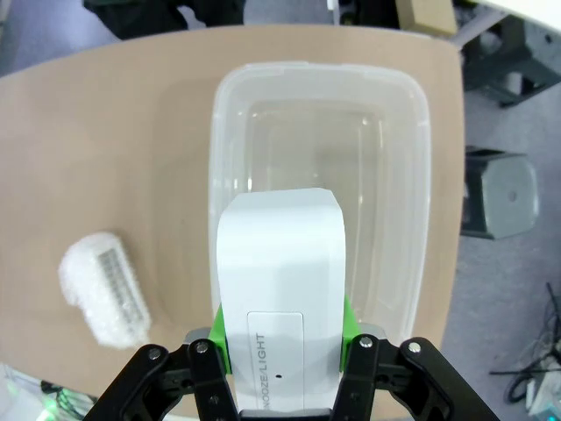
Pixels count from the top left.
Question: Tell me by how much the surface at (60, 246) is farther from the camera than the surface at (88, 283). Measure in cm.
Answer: 7.8 cm

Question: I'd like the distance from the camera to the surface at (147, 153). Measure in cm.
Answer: 39.4 cm

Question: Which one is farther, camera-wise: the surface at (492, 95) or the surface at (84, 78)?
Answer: The surface at (492, 95)

